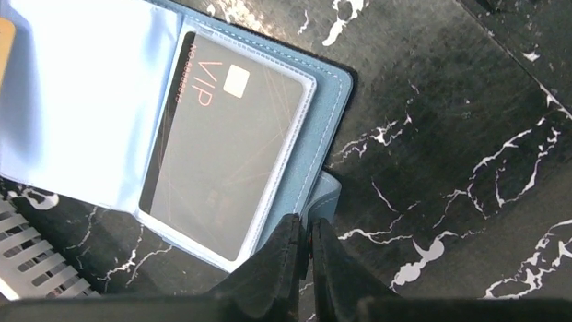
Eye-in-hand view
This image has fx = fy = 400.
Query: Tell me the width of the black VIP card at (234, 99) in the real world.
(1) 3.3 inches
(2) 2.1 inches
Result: 2
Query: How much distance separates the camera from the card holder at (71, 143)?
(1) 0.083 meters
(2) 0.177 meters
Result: 2
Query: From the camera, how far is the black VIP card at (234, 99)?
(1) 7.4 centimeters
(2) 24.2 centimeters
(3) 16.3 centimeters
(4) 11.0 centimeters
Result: 3
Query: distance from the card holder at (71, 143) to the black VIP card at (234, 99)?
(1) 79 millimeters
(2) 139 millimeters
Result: 1
